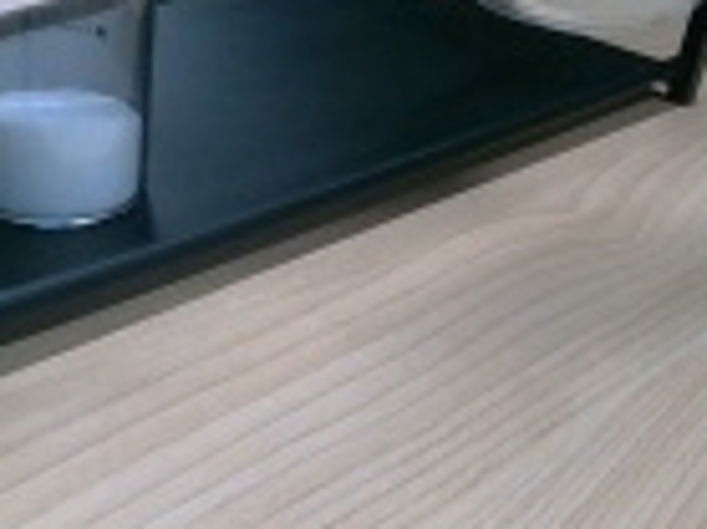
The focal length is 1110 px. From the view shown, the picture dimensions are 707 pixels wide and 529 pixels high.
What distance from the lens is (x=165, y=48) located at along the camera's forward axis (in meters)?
0.49

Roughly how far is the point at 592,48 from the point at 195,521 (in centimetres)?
39.0

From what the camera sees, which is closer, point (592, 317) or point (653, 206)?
point (592, 317)

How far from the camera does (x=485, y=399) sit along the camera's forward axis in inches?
12.24

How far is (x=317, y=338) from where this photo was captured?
1.074 ft

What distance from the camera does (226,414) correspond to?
0.29 m

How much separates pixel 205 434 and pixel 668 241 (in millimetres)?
213

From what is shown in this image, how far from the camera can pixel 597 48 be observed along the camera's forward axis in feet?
1.86

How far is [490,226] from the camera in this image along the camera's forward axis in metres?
0.41

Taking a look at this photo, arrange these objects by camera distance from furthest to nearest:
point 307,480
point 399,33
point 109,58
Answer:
point 399,33
point 109,58
point 307,480

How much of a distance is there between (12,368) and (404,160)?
0.18 m

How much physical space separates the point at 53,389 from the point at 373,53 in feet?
0.94

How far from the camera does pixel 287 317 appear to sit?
335 millimetres

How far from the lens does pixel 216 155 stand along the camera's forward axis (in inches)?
15.85

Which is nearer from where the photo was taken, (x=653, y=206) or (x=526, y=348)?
(x=526, y=348)

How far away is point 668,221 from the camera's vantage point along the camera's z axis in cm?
43.4

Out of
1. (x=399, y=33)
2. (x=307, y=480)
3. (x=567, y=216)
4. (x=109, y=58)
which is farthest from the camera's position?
(x=399, y=33)

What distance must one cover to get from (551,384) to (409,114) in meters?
0.17

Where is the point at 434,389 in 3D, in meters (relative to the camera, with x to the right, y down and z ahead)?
(0.022, 0.035, 0.312)

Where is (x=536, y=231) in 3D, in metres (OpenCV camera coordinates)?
(0.065, -0.012, 0.411)

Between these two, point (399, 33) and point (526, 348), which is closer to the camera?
point (526, 348)

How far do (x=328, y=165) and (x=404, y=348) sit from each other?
10.2 centimetres

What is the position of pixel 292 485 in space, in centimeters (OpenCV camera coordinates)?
(-1.5, 5.4, 26.6)
